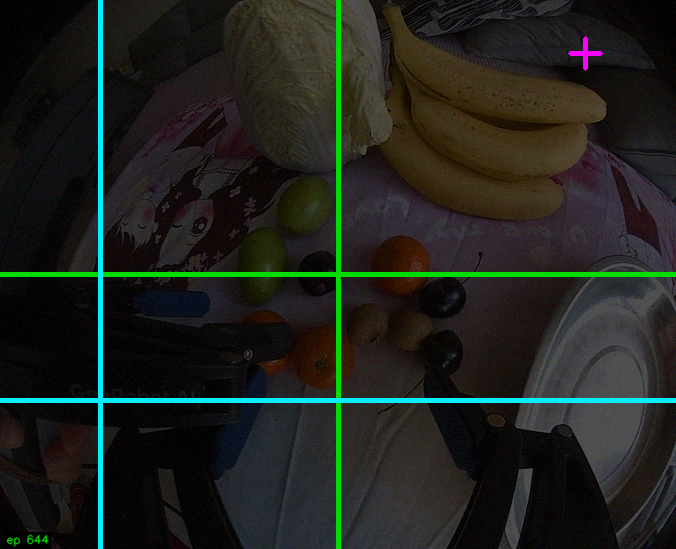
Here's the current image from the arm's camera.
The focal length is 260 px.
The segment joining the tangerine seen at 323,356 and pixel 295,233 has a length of 90mm.
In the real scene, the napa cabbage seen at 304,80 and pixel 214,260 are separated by 156mm, point to point.
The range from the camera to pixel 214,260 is 198mm.
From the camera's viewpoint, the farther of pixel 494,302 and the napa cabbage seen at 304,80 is pixel 494,302.
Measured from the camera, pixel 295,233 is 177mm away.
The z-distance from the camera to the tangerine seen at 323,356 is 135mm.
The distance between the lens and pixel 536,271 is 143mm.
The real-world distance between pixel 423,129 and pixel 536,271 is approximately 123mm.
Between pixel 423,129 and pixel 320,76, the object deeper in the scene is pixel 423,129.
